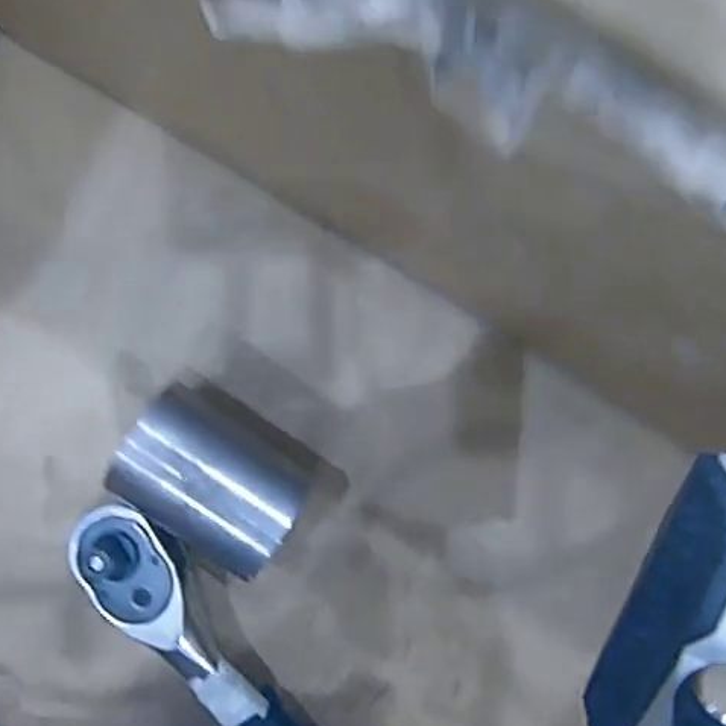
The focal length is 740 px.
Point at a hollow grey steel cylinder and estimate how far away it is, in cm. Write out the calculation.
Location: (204, 467)
Opposite edges: (138, 420), (289, 532)
Size in the image = √((289 - 138)² + (532 - 420)²) = 188 px
Physical size ≈ 5.2 cm
Depth = focal length × physical size / size in the image = 740 × 5.2 / 188 = 20.5 cm
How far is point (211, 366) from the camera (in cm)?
22.7
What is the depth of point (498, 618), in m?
0.237
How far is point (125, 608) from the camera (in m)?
0.218
